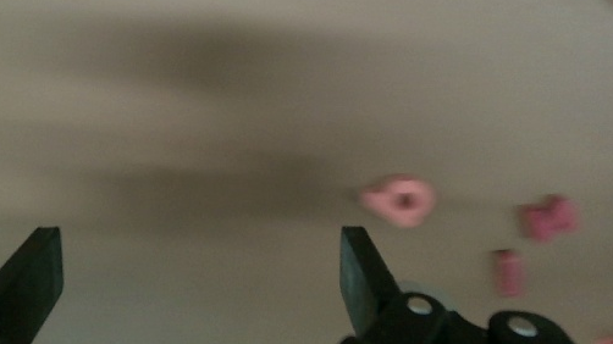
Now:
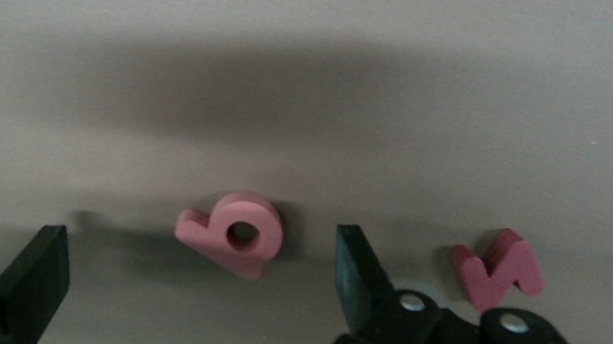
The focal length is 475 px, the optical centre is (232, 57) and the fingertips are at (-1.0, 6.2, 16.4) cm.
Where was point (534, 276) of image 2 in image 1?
[573, 217]
